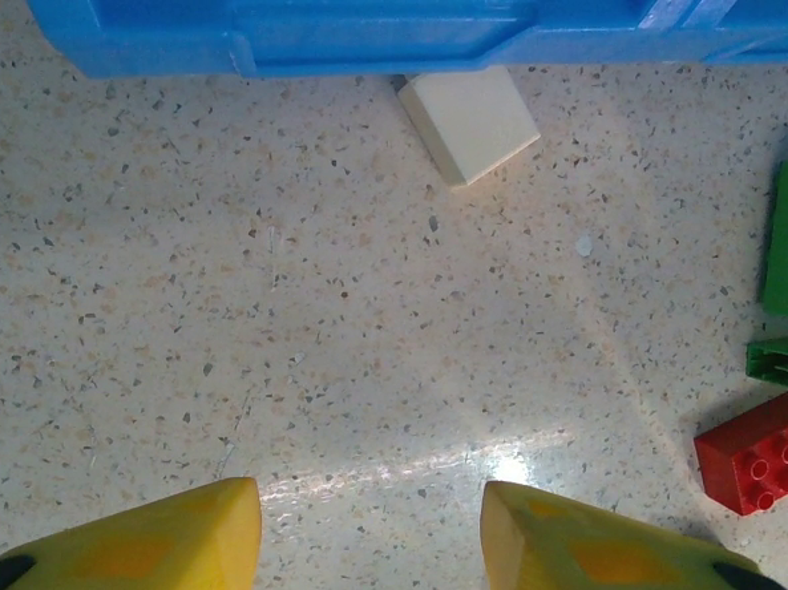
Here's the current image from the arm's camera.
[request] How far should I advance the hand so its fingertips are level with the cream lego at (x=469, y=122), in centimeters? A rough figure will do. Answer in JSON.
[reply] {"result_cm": 11}
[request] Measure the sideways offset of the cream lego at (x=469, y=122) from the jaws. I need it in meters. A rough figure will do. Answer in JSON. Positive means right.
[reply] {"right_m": 0.03}
